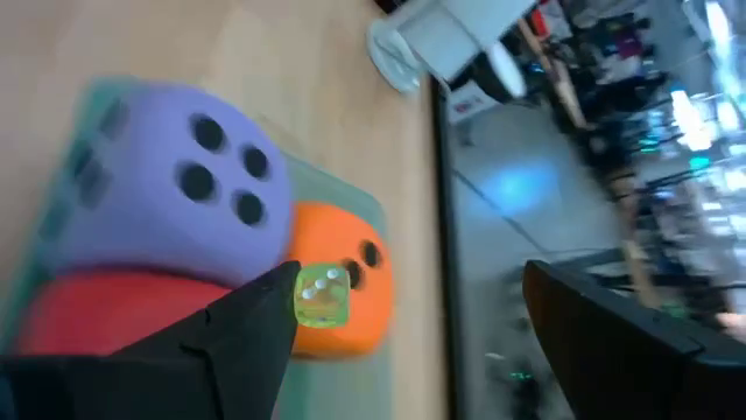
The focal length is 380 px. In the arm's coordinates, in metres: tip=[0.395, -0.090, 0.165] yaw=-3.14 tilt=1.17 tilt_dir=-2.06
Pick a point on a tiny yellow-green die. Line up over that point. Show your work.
Tiny yellow-green die: pixel (319, 295)
Spot straight below the gripper: (171, 359)
Error right in the picture ≈ -0.022 m, ignoring height (the point only appears right of the landing spot because of the viewpoint)
Error up in the picture ≈ -0.008 m, ignoring height (the point only appears above the landing spot because of the viewpoint)
Picture right, in the arm's axes = (cos(yaw), sin(yaw)) = (cos(-3.14), sin(-3.14)) = (-1.000, -0.002)
Picture up, in the arm's axes = (-sin(yaw), cos(yaw)) = (0.002, -1.000)
Move = error right × picture right + error up × picture up = -0.022 × (-1.000, -0.002) + (-0.008) × (0.002, -1.000) = (0.022, 0.008) m
New position = tip + move = (0.395, -0.090) + (0.022, 0.008) = (0.417, -0.082) m
Distance to move = √(0.022² + 0.008²) = 0.023 m
Lined up before moving (within 0.02 m)? 0.023 ≥ 0.02, so no
